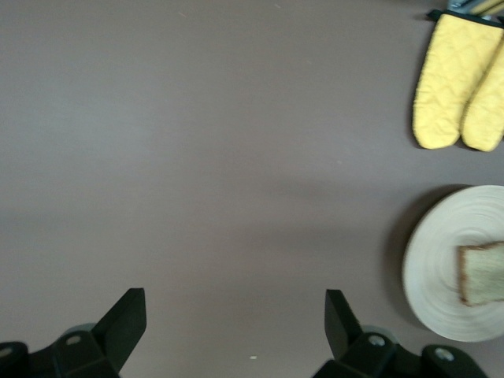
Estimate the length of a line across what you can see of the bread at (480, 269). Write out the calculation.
True size ≈ 11.4 cm
Opposite edges: (480, 245), (480, 305)
Apparent size = 305 - 245 = 60 px
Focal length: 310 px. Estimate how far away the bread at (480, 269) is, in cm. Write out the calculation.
Depth = focal length · true size / apparent size = 310 · 11.4 / 60 = 58.9 cm
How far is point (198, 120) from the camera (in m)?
0.50
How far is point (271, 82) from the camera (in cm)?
51.2
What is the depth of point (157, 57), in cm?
48.3
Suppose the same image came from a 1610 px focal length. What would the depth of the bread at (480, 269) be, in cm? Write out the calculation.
Depth = focal length · true size / apparent size = 1610 · 11.4 / 60 = 305.9 cm
